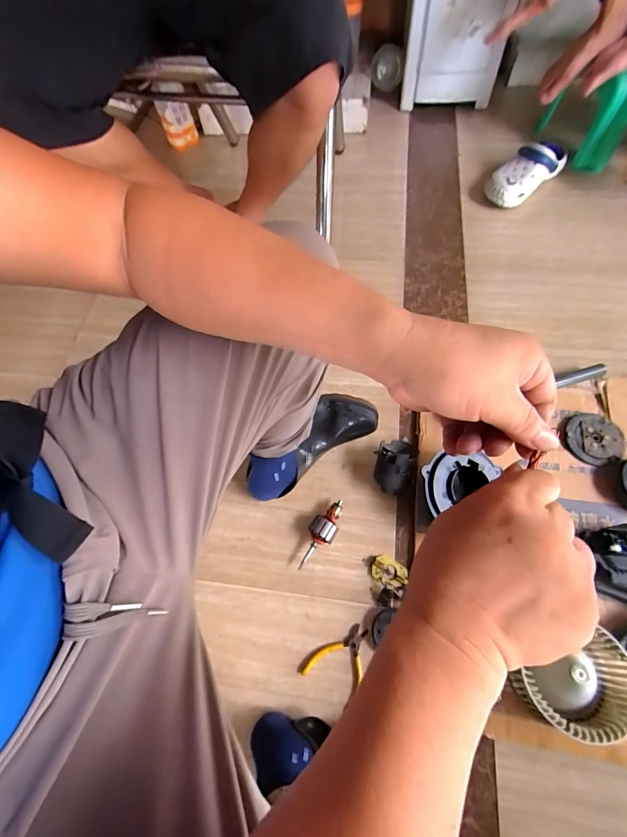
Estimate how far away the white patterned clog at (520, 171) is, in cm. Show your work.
Edge pixels: (488, 201), (559, 145)
True size ≈ 25.3 cm
Size in pixels = sqrt((559 - 488)^2 + (201 - 145)^2) = 90 px
Focal length ≈ 370 px
Depth = focal length * true size / size in pixels = 370 * 25.3 / 90 = 104.0 cm
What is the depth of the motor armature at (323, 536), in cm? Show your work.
Edge pixels: (341, 500), (298, 569)
True size ≈ 14.3 cm
Size in pixels = sqrt((341 - 298)^2 + (569 - 500)^2) = 81 px
Depth = focal length * true size / size in pixels = 370 * 14.3 / 81 = 65.3 cm
